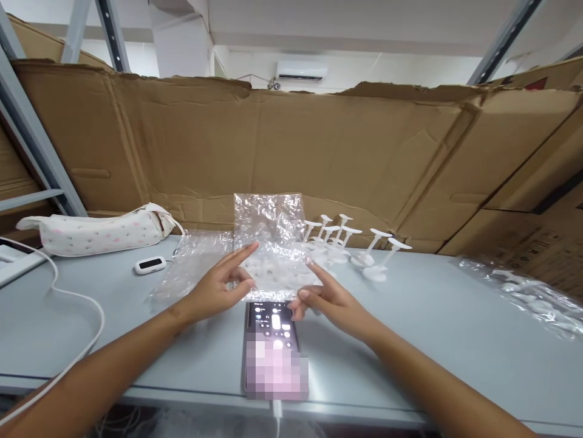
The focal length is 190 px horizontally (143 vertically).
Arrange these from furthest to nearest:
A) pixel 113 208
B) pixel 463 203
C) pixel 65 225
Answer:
pixel 463 203 → pixel 113 208 → pixel 65 225

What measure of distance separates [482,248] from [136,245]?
946mm

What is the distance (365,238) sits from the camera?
629 mm

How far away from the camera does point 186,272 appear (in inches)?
14.41

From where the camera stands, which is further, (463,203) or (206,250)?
(463,203)

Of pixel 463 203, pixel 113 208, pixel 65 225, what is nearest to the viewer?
pixel 65 225

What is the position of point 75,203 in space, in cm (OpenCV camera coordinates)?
(-56.6, -5.6, 39.1)

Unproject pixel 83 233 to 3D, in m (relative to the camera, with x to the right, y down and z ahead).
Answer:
(-0.433, 0.042, 0.313)

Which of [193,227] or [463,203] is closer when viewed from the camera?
[193,227]

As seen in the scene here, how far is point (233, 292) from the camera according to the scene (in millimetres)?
238

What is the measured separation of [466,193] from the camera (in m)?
0.568

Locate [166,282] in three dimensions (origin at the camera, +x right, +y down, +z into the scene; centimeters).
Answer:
(-24.1, 16.4, 32.7)

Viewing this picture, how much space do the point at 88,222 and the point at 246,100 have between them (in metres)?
0.468

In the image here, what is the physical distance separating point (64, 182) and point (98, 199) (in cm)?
8.8

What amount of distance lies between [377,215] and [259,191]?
335 mm

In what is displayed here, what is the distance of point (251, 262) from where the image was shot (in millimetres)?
416

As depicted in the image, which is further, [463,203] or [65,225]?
[463,203]

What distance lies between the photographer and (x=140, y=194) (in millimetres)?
447

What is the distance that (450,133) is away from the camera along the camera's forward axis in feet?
1.593

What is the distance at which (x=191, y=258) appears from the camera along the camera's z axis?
405 mm

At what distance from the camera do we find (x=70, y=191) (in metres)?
0.369

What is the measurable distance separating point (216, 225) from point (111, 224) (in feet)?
0.821

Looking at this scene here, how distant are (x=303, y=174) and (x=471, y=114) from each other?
331 mm
